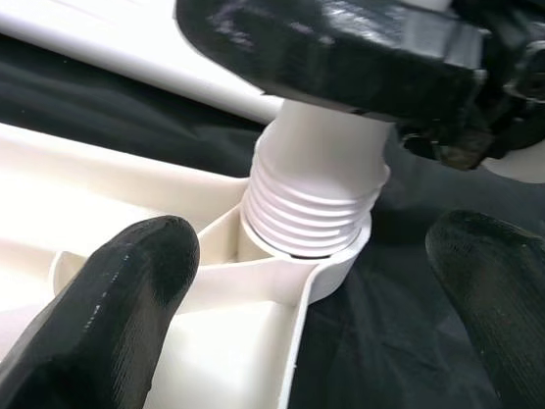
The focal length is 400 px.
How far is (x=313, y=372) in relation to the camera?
15.3cm

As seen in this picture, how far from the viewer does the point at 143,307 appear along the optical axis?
7.0 cm

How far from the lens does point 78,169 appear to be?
18.2cm

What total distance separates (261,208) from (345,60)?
0.081 meters

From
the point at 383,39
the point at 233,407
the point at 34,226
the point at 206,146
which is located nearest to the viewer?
the point at 383,39

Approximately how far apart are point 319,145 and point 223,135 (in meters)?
0.126

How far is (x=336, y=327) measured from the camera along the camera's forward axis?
166 millimetres

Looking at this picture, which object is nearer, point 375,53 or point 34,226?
point 375,53

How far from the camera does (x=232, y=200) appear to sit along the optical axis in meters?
0.183

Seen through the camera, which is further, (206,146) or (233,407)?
(206,146)

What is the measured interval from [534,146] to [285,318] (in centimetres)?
10.0

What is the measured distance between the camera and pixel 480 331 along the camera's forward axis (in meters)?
0.077

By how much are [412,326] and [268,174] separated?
9.4cm

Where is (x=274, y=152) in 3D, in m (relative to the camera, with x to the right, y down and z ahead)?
(0.001, -0.017, 0.134)

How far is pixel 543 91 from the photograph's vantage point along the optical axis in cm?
8.8

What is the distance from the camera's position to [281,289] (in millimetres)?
152

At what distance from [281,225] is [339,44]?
8.2 cm

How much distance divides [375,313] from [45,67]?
245 mm

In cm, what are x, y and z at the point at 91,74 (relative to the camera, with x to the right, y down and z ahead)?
(-11.6, -8.4, 25.6)

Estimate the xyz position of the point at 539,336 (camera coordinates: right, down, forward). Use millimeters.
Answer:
(43, 21, 63)

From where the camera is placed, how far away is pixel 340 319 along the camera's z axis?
0.553ft

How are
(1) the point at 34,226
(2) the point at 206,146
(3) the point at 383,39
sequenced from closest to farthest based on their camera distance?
(3) the point at 383,39 → (1) the point at 34,226 → (2) the point at 206,146

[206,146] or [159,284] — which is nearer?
[159,284]
